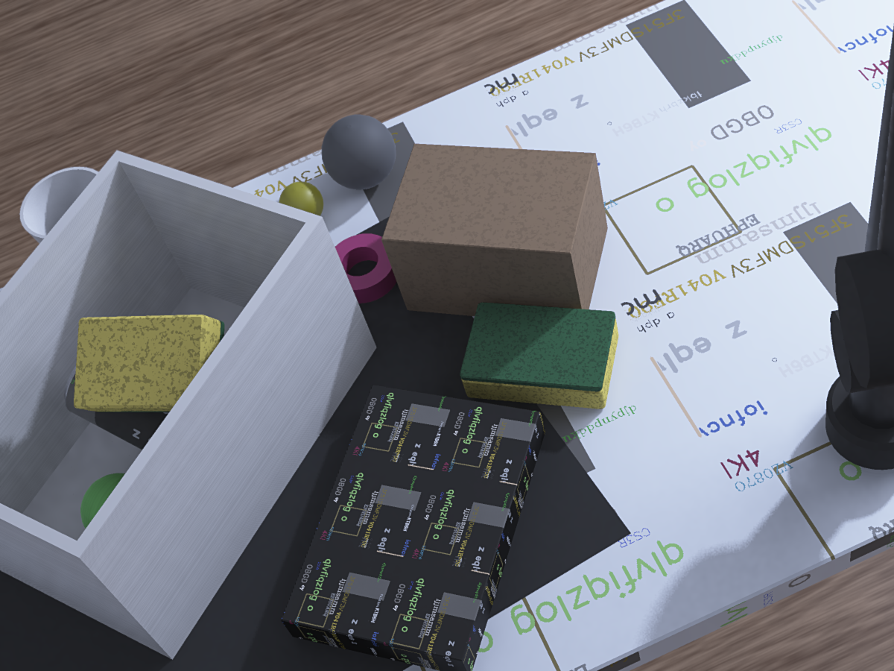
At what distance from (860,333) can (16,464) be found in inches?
29.28

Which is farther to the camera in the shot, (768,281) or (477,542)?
(768,281)

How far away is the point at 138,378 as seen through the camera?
1011mm

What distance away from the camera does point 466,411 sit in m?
1.062

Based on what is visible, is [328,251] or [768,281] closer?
[328,251]

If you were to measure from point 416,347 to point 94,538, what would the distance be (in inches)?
13.47

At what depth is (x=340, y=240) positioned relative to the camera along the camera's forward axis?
1.230 m

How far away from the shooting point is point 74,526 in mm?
1106

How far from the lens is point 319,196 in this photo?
4.030 ft

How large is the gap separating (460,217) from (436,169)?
5.7 cm

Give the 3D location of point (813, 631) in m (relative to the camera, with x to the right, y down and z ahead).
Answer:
(0.433, 0.349, 1.638)

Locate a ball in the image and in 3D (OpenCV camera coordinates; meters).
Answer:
(302, 197), at (-0.127, -0.121, 1.218)

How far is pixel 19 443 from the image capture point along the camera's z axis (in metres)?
1.095

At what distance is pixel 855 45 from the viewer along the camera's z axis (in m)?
1.243

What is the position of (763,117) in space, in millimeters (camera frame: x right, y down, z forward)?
(278, -191, 1216)

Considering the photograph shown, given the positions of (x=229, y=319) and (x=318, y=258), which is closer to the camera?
(x=318, y=258)

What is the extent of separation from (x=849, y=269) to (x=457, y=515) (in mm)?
497

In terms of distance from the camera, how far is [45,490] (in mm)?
1132
